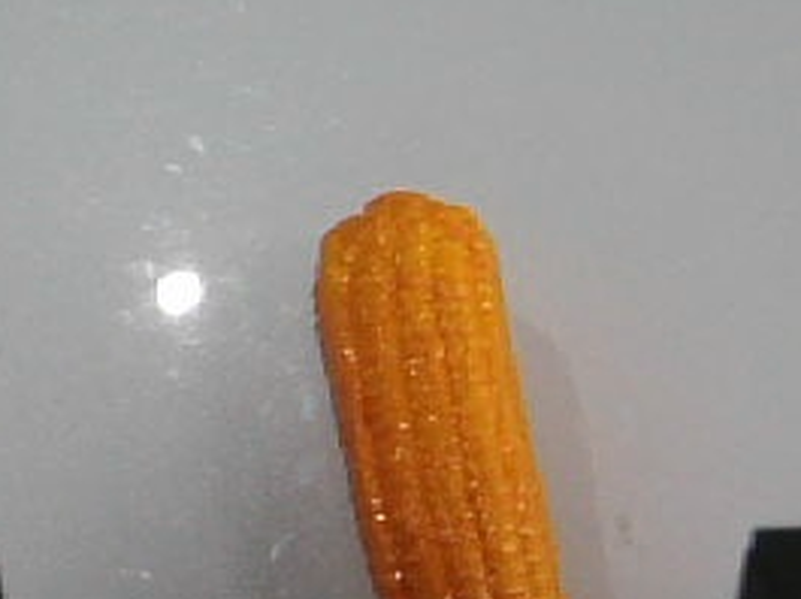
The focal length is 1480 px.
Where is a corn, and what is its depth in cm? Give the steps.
Position in the image: (451, 506)
Edges: (356, 513), (540, 474)
Apparent size = √((540 - 356)² + (513 - 474)²) = 188 px
Real size ≈ 4.1 cm
Depth = focal length × real size / apparent size = 1480 × 4.1 / 188 = 32.3 cm
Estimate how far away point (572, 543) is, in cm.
35.1
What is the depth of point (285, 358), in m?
0.389
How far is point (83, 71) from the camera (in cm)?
45.0
